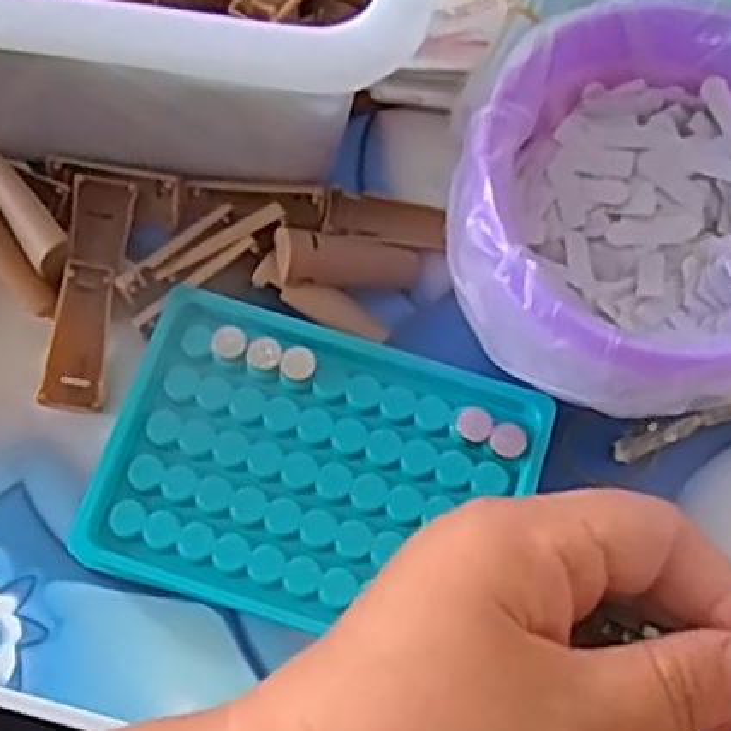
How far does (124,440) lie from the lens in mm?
332

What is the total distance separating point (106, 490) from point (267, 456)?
5.2 cm

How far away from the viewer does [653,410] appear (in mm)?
300

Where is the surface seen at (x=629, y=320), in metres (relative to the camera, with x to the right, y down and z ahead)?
(0.076, -0.013, 0.304)

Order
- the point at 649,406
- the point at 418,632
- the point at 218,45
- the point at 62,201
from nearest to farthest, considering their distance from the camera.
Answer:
the point at 418,632 < the point at 218,45 < the point at 649,406 < the point at 62,201

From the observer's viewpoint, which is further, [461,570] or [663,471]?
[663,471]

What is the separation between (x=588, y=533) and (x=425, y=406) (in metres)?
0.117

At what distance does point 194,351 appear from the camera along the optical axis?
1.135 feet

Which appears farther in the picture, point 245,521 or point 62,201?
point 62,201

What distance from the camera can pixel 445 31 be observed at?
0.377 metres

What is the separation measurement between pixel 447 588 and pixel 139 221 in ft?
0.698

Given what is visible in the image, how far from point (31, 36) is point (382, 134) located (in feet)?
0.549

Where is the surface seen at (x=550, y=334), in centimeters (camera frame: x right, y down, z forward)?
(4.9, -0.8, 27.8)

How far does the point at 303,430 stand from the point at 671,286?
0.121 m

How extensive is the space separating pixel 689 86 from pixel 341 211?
0.405ft

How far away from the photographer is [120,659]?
0.324m

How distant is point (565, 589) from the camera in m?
0.226

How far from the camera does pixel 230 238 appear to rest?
0.357 metres

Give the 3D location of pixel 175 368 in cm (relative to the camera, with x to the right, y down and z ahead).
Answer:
(-6.3, 0.1, 34.3)

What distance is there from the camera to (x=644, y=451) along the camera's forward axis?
34.7cm

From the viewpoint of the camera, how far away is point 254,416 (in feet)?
1.112

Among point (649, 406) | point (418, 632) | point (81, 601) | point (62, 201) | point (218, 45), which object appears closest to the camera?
point (418, 632)

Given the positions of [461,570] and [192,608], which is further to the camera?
[192,608]
